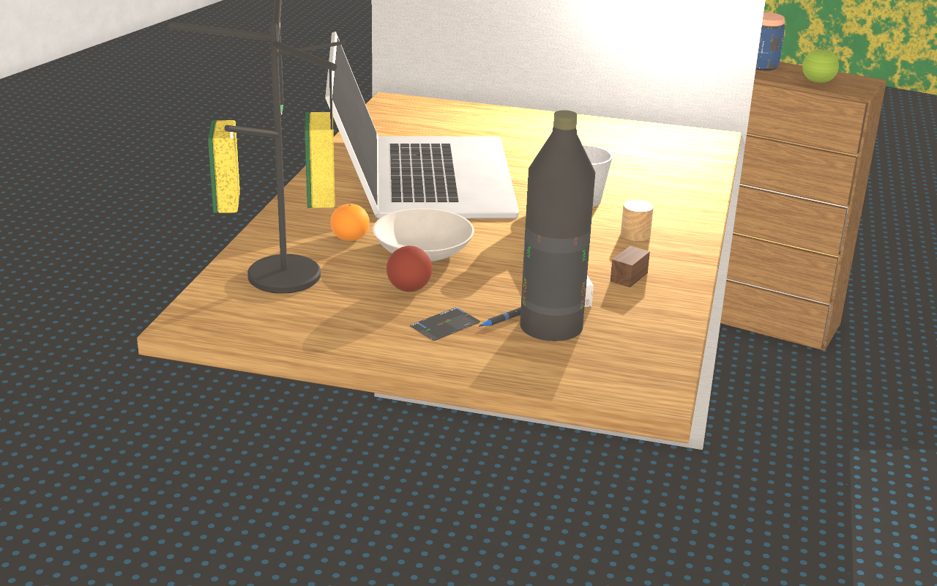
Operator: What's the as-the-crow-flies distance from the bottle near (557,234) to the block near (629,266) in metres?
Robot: Taking depth into account, the bottle near (557,234) and the block near (629,266) are 0.24 m apart.
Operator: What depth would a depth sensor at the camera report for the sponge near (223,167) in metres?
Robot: From the lens, the sponge near (223,167) is about 1.70 m away.
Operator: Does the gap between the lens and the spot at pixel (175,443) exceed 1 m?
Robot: Yes.
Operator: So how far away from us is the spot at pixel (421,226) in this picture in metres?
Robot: From the viewpoint of this photo, the spot at pixel (421,226) is 2.01 m away.
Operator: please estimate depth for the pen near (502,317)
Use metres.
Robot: Measured from the camera, the pen near (502,317) is 1.77 m away.
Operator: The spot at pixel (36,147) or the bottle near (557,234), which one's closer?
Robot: Between the bottle near (557,234) and the spot at pixel (36,147), the lens is nearest to the bottle near (557,234).
